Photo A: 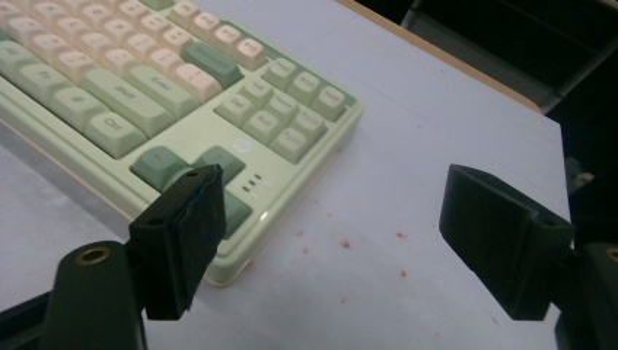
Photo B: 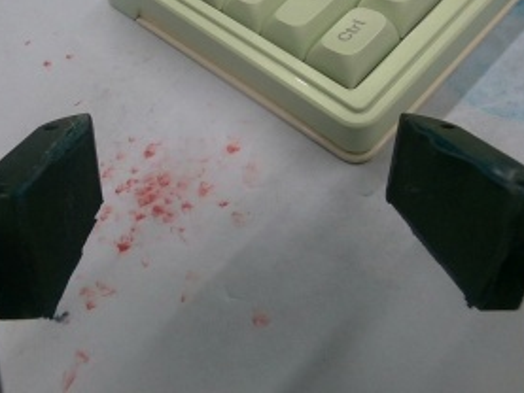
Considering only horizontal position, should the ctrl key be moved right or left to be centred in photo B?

left

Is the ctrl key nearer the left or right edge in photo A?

left

